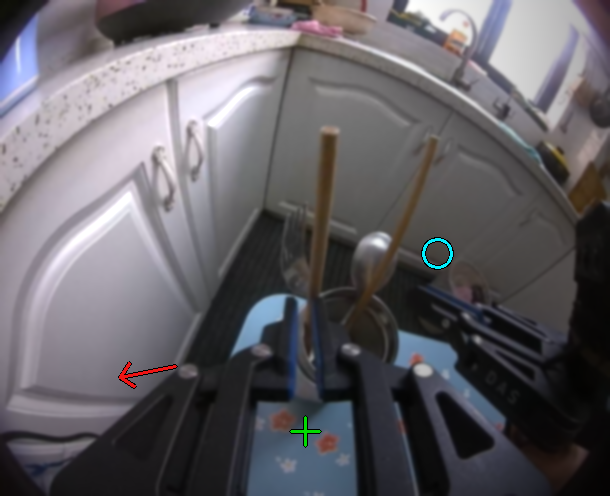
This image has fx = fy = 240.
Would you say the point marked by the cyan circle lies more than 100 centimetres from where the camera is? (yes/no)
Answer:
No
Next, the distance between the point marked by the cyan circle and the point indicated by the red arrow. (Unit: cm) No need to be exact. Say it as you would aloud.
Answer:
One hundred three centimetres
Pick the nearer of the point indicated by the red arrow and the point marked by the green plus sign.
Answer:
The point marked by the green plus sign
